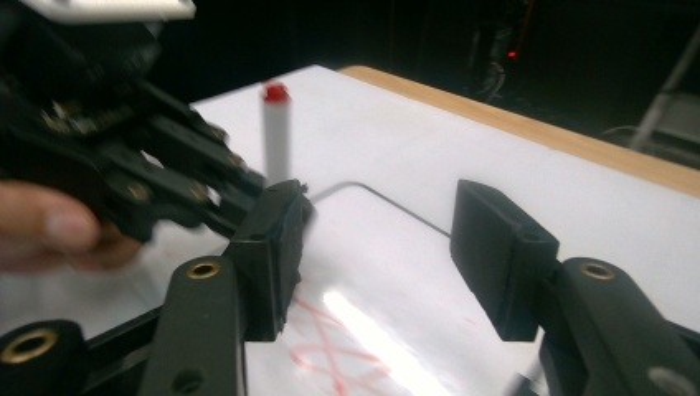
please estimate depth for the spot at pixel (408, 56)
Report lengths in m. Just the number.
1.563

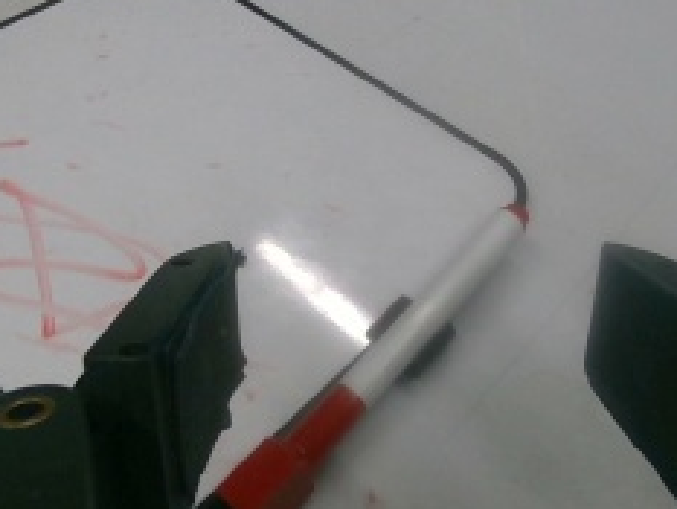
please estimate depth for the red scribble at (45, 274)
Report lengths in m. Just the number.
0.184

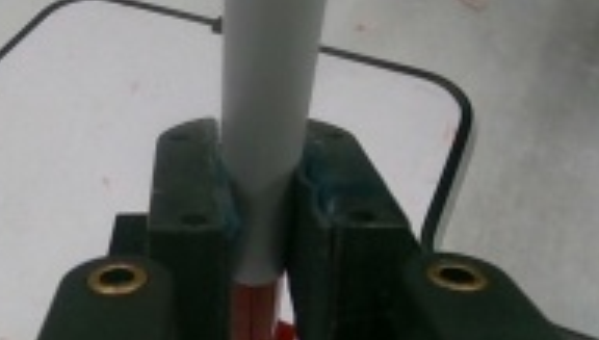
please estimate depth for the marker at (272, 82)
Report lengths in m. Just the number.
0.089

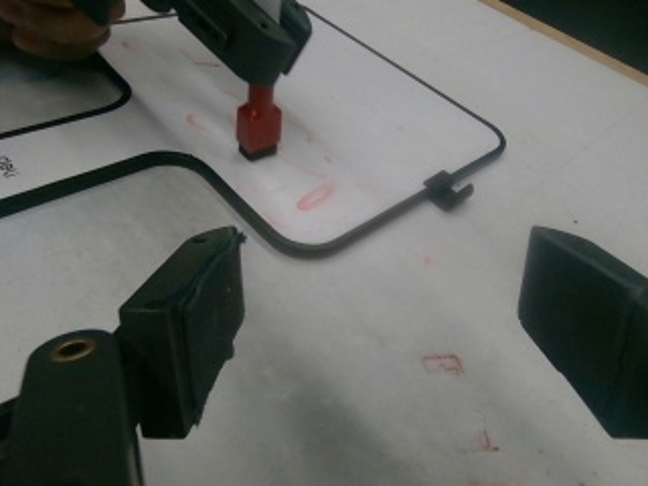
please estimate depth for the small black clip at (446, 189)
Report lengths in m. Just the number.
0.204

